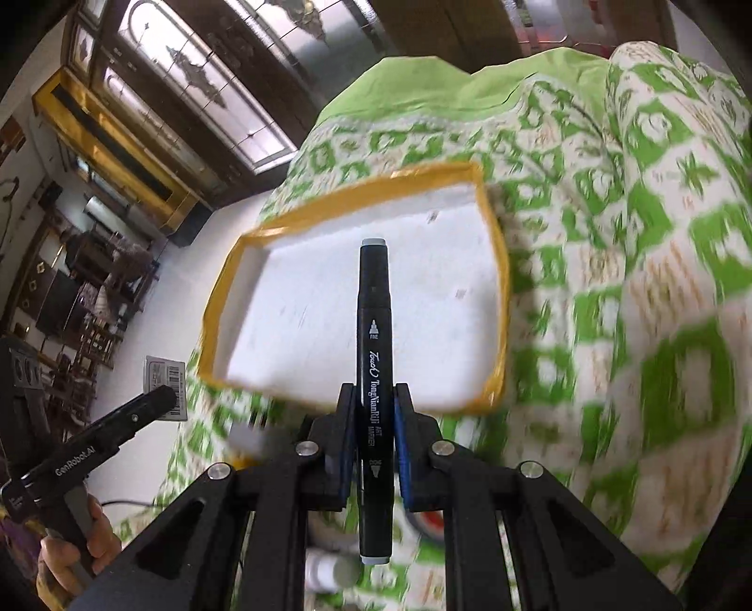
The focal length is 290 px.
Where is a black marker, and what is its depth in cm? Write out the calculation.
Position in the image: (374, 376)
Endpoints: (356, 401), (393, 401)
Apparent size = 393 − 356 = 37 px
Actual size ≈ 1.4 cm
Distance = focal length × actual size / apparent size = 290 × 1.4 / 37 = 11.0 cm
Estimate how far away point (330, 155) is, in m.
0.326
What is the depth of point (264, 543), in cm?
4.1
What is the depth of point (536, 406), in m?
0.151
